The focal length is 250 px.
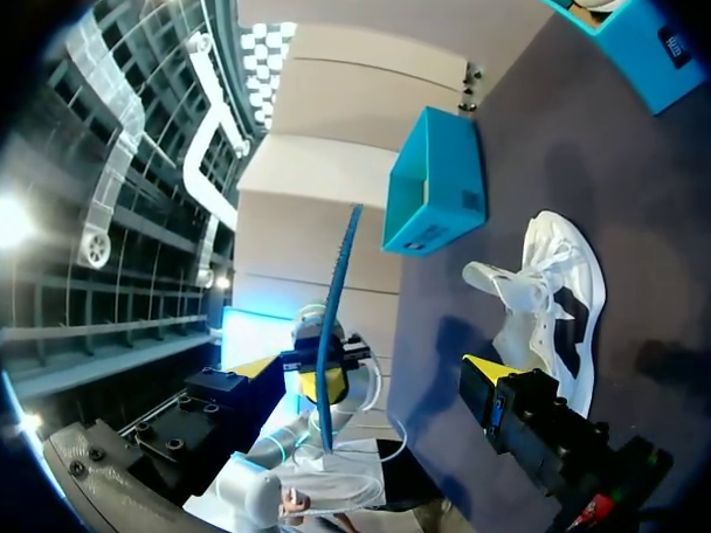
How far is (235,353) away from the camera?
161.6 cm

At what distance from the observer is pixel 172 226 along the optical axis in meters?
4.341

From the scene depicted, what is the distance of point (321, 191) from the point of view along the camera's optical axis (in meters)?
1.780

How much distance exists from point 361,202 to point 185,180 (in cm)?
408.1

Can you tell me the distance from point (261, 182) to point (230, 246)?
5162mm

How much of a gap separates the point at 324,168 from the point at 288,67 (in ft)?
3.854

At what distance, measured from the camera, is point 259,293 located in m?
1.967

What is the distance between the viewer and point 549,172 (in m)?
0.279

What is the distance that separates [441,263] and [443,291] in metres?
0.085

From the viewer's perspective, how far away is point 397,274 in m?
2.063

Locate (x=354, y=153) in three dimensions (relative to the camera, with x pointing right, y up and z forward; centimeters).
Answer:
(-1.7, 101.3, 205.7)

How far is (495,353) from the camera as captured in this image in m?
0.370

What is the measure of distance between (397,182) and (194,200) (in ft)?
19.402

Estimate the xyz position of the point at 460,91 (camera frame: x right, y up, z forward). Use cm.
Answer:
(101.5, 177.9, 186.2)

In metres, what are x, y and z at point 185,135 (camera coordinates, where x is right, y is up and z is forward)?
(-3.538, 2.677, 3.622)

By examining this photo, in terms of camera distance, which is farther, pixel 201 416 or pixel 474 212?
pixel 474 212

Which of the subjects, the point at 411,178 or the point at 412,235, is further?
the point at 411,178

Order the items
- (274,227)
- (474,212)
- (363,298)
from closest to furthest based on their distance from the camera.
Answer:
1. (474,212)
2. (274,227)
3. (363,298)

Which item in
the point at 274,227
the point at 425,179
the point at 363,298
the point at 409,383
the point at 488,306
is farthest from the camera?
the point at 363,298

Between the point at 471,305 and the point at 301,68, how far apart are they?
95.80 inches

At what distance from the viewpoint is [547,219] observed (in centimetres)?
23.7

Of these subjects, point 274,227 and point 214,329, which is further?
point 214,329

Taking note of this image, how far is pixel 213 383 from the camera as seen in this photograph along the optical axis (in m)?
0.069
